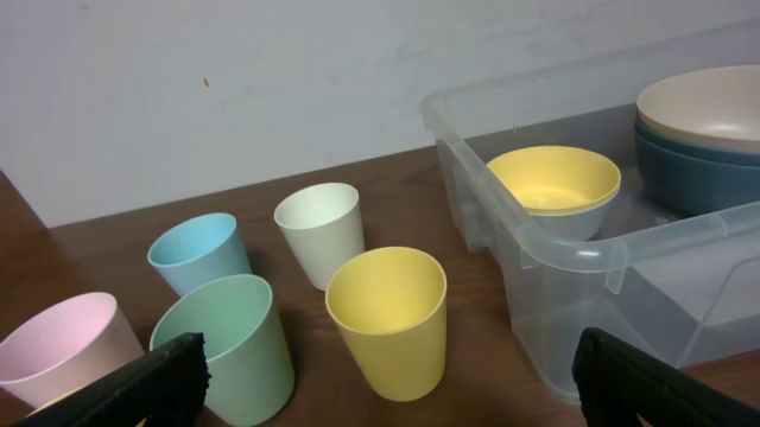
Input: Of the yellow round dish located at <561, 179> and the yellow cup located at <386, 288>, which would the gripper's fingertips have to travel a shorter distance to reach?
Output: yellow cup
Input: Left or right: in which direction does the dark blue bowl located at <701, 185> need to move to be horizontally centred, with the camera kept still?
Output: left
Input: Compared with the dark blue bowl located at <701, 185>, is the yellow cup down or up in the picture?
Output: down
